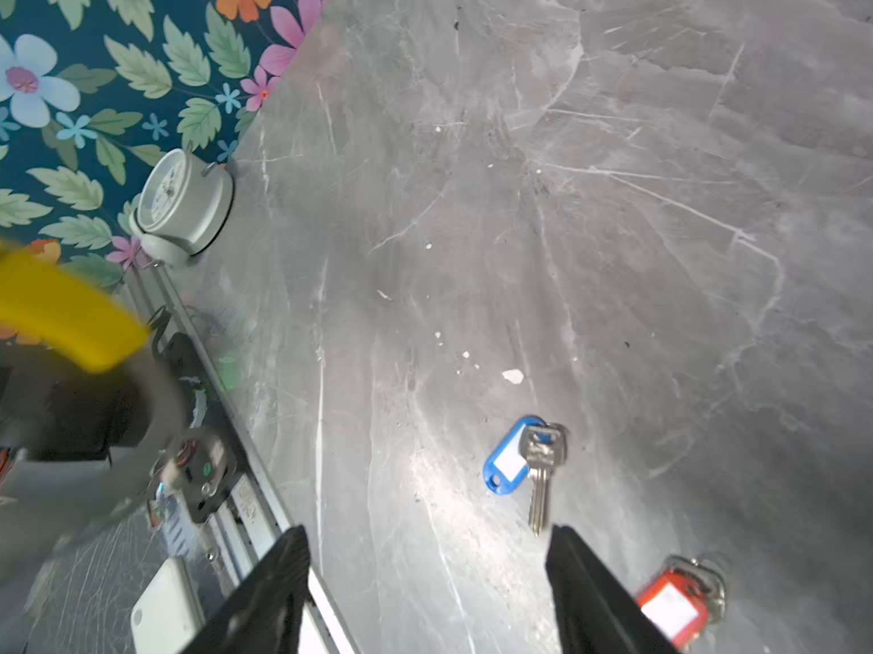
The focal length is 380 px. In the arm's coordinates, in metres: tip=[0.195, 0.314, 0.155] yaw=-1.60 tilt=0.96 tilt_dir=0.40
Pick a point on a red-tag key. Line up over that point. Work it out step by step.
Red-tag key: at (671, 606)
Spot straight below the gripper: (554, 513)
Error right in the picture ≈ 0.047 m
Error up in the picture ≈ -0.036 m
Picture right, in the arm's axes = (cos(yaw), sin(yaw)) = (cos(-1.60), sin(-1.60)) = (-0.029, -1.000)
Picture up, in the arm's axes = (-sin(yaw), cos(yaw)) = (1.000, -0.029)
Move = error right · picture right + error up · picture up = 0.047 · (-0.029, -1.000) + (-0.036) · (1.000, -0.029) = (-0.037, -0.046) m
New position = tip + move = (0.195, 0.314) + (-0.037, -0.046) = (0.158, 0.268) m
Distance to move = √((-0.037)² + (-0.046)²) = 0.059 m
Lined up already (within 0.02 m)? 0.059 ≥ 0.02, so no
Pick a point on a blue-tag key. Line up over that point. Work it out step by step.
Blue-tag key: at (533, 465)
Spot straight below the gripper: (554, 513)
Error right in the picture ≈ -0.009 m
Error up in the picture ≈ 0.024 m
Picture right, in the arm's axes = (cos(yaw), sin(yaw)) = (cos(-1.60), sin(-1.60)) = (-0.029, -1.000)
Picture up, in the arm's axes = (-sin(yaw), cos(yaw)) = (1.000, -0.029)
Move = error right · picture right + error up · picture up = -0.009 · (-0.029, -1.000) + 0.024 · (1.000, -0.029) = (0.024, 0.008) m
New position = tip + move = (0.195, 0.314) + (0.024, 0.008) = (0.219, 0.322) m
Distance to move = √(0.024² + 0.008²) = 0.025 m
Lined up already (within 0.02 m)? 0.025 ≥ 0.02, so no
